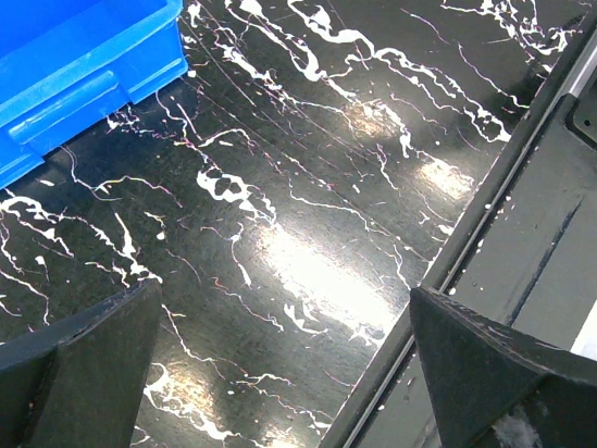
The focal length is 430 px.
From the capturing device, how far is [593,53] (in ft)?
1.341

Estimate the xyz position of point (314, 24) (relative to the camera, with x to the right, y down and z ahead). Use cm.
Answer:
(1.4, -17.4, 37.4)

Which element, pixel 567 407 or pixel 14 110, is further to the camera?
pixel 14 110

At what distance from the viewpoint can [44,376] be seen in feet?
0.243

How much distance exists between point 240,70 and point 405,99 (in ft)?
0.475

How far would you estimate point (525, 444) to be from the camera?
0.257 feet

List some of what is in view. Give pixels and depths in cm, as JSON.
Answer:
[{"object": "black marbled tabletop", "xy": [378, 106], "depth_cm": 37.3}]

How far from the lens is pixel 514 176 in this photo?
38.5cm

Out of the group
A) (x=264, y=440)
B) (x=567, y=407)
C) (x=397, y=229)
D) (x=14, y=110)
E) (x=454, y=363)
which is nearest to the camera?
(x=567, y=407)

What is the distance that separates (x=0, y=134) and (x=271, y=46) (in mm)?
216

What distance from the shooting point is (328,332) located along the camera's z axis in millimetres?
341

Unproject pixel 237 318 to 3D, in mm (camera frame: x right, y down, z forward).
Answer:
(-48, 74, 331)

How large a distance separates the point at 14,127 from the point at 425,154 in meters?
0.309

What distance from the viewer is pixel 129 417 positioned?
0.116 meters

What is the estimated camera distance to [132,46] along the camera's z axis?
263mm

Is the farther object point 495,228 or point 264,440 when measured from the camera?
point 495,228

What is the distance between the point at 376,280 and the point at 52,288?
0.832 feet

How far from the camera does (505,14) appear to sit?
406 millimetres
